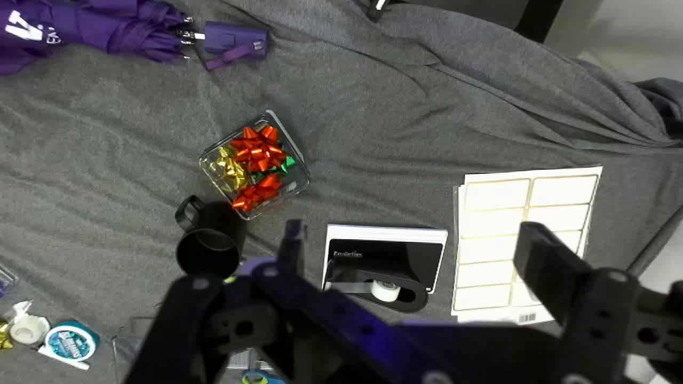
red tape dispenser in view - no
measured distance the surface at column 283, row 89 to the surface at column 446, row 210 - 30.4 centimetres
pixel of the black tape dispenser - column 373, row 291
